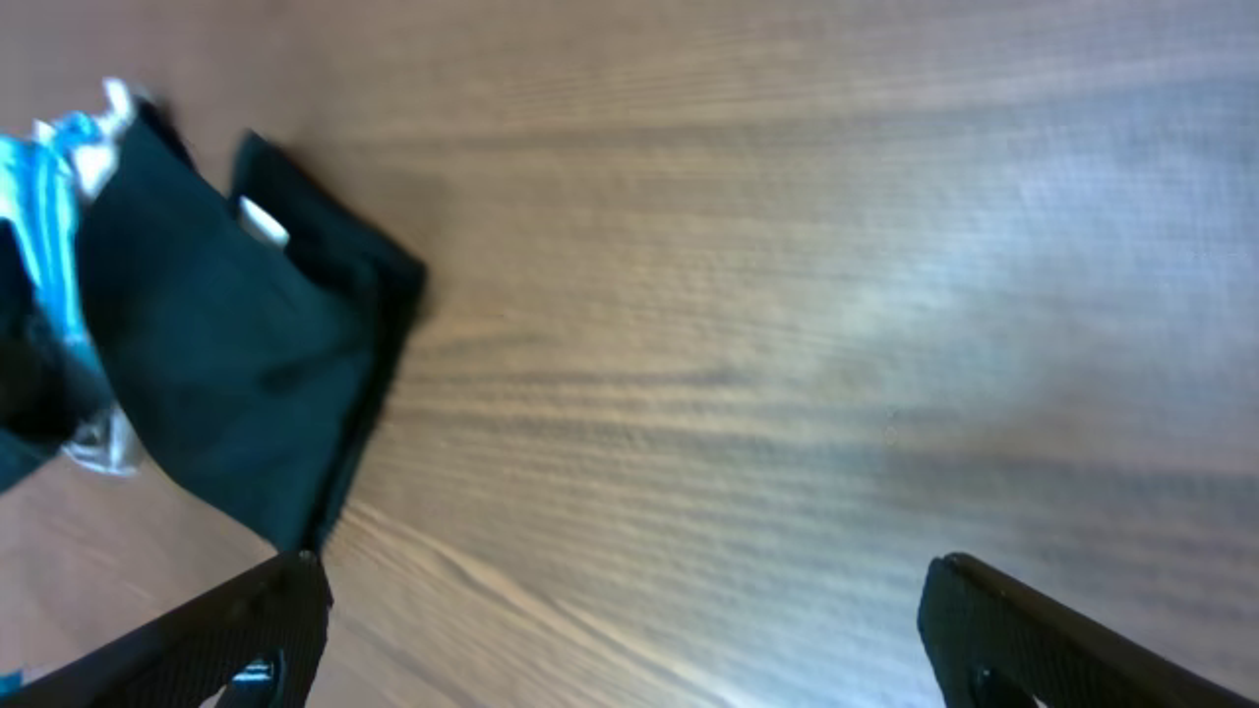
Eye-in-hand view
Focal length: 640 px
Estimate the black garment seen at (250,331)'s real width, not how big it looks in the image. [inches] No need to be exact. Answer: It's about 7in across.
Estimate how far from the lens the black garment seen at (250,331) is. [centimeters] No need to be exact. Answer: I'd estimate 34cm.
